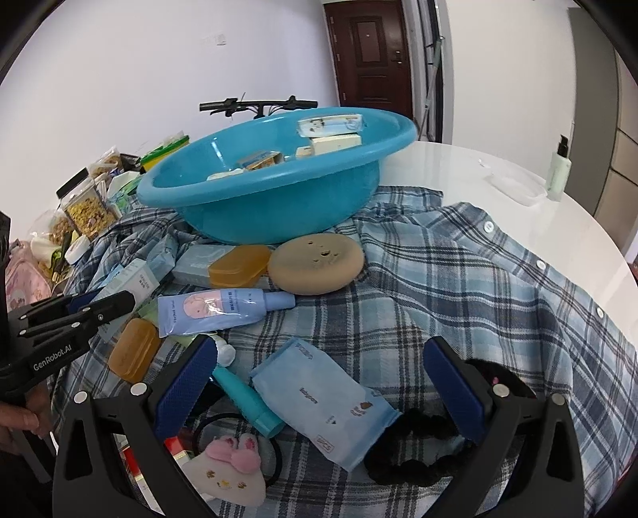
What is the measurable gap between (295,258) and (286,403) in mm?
119

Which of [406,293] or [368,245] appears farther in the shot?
[368,245]

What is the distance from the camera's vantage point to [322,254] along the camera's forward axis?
21.0cm

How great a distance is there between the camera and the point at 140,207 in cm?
31.9

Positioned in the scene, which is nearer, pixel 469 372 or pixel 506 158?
pixel 469 372

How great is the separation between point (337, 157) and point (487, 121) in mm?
1566

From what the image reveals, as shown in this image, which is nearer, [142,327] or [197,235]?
[142,327]

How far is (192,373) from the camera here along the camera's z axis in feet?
0.256

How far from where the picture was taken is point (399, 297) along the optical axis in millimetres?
179

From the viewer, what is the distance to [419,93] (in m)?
2.555

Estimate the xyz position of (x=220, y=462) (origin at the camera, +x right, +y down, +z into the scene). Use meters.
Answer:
(-0.051, 0.103, 0.090)

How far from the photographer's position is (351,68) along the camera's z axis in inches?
115.87

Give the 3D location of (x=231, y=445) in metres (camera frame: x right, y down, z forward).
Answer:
(-0.049, 0.102, 0.106)

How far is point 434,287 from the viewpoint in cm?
19.1

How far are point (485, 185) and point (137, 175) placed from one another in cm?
73.1

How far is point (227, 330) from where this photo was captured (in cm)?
18.4

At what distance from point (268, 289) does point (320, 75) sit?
11.070 feet

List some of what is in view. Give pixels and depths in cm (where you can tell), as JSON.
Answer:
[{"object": "black scrunchie", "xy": [415, 458], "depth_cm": 9.7}, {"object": "teal tube", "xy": [247, 399], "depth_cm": 12.8}, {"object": "light blue wipes pack", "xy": [323, 395], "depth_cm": 11.6}, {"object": "tan round sponge", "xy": [315, 263], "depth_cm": 19.5}, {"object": "pump bottle", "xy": [558, 167]}, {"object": "blue tube", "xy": [215, 311], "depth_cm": 17.2}]
